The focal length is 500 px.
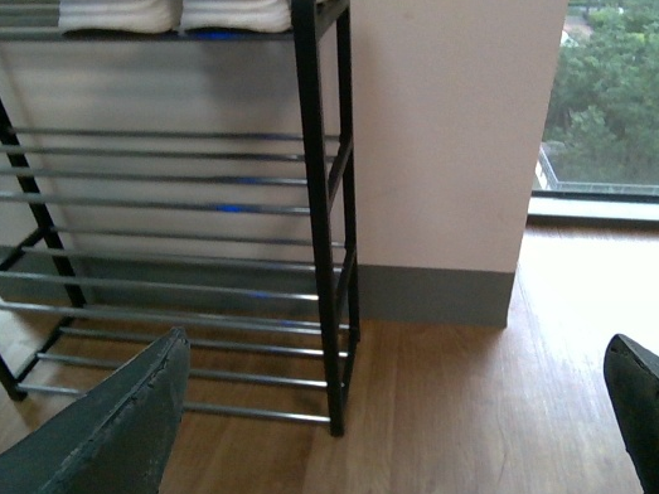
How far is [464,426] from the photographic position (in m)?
0.675

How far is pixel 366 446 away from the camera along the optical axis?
663 millimetres

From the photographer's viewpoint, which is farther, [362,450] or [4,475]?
[362,450]

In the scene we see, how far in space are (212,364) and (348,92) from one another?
46.5 cm

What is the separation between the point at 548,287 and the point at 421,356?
11.86 inches

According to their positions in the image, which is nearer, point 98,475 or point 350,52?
point 98,475

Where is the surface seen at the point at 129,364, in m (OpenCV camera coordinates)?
(-0.033, 0.020, 0.086)

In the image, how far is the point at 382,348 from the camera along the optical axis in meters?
0.802

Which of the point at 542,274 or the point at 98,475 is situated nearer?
the point at 98,475

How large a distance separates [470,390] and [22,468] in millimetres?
726

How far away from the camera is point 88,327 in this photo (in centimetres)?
85.8

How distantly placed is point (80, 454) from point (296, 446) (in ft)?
2.125

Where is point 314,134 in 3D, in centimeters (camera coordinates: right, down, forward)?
(-1.2, -9.2, 41.0)

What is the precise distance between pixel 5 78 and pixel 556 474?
0.861 m

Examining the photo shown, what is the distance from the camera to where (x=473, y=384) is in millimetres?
734

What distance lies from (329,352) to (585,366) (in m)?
0.446

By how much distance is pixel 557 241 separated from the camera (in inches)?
40.27

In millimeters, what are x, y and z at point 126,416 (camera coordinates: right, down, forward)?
(-31, 26, 78)

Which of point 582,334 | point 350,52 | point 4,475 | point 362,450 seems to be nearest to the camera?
point 4,475

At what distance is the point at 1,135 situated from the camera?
0.661 meters

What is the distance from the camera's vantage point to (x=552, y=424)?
2.188ft

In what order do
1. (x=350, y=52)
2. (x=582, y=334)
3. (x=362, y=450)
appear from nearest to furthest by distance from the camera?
(x=350, y=52) < (x=362, y=450) < (x=582, y=334)

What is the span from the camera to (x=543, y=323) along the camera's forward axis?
83.4cm
